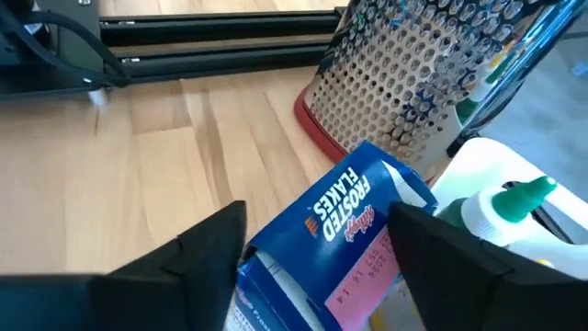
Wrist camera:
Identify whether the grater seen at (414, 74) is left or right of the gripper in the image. That's right.
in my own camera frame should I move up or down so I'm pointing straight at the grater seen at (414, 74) Go up to aim at the grater seen at (414, 74).
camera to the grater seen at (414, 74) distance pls Looks like 19.6 cm.
